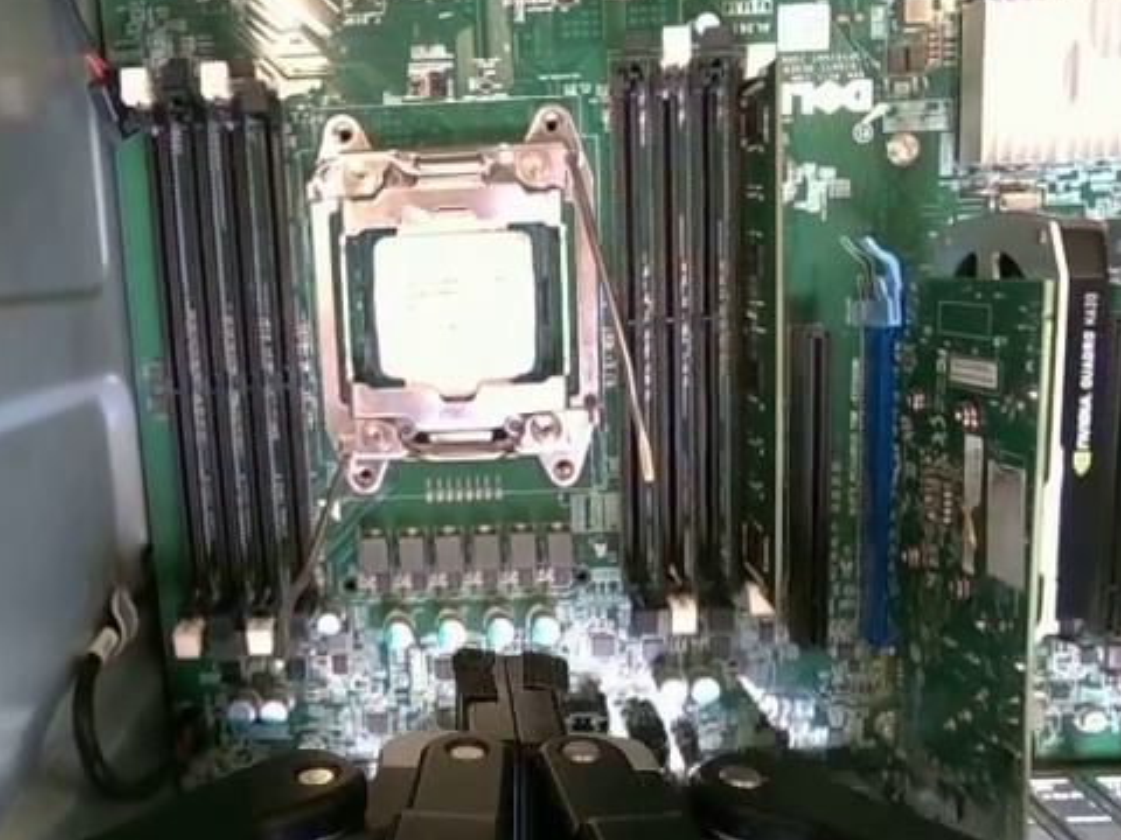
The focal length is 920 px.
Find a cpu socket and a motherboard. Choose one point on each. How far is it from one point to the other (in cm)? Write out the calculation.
Cpu socket: at (456, 276), depth ≈ 24.4 cm
Motherboard: at (655, 253), depth ≈ 24.8 cm
Difference across the image ≈ 5.4 cm
Depth difference = 24.8 − 24.4 = 0.4 cm
Distance = √(difference across the image² + depth difference²) = √(5.4² + 0.4²) = 5.4 cm
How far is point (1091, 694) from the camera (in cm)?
26.4
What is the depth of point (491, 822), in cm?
8.9
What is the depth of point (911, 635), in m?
0.238
